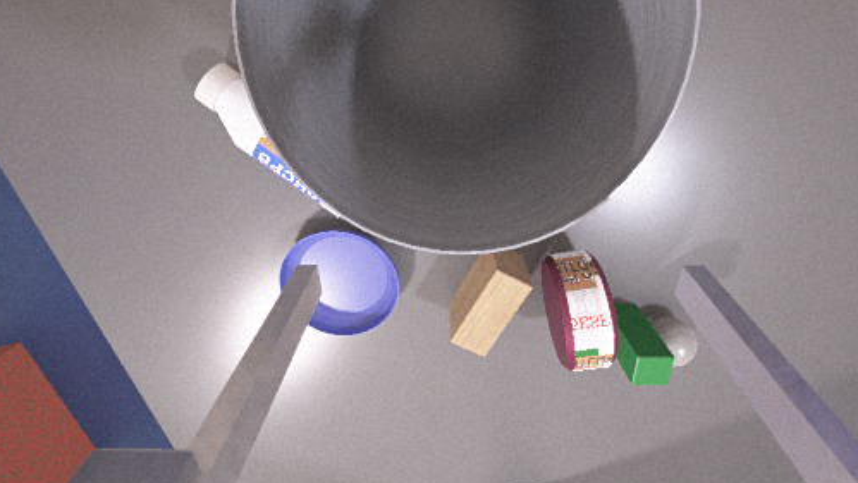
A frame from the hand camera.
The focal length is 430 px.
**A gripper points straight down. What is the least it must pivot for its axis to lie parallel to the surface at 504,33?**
90 degrees

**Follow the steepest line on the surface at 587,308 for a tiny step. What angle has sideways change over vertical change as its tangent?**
55 degrees

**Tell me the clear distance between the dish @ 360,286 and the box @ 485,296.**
4 centimetres

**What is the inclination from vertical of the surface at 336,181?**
0 degrees

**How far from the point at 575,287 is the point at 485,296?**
6 centimetres

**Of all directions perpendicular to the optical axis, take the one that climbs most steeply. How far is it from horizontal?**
25 degrees

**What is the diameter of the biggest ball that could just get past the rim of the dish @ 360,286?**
9 centimetres

